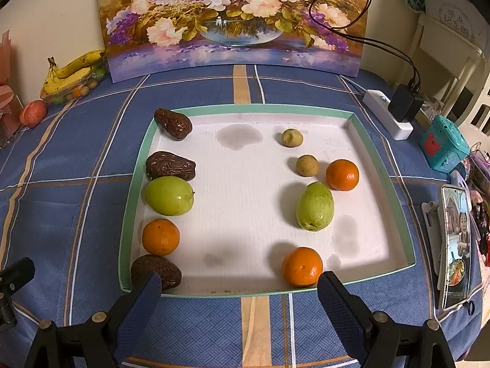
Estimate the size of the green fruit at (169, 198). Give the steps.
Actual span: about 3.8 cm
Edges: (169, 176), (169, 216)
Apparent span = 216 - 176 = 40 px
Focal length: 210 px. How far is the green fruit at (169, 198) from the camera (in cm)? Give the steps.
Distance = focal length * actual span / apparent span = 210 * 3.8 / 40 = 19.9 cm
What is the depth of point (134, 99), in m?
0.317
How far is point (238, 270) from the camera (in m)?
0.191
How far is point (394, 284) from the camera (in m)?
0.179
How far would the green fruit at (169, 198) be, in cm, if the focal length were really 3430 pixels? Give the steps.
Distance = focal length * actual span / apparent span = 3430 * 3.8 / 40 = 325.9 cm
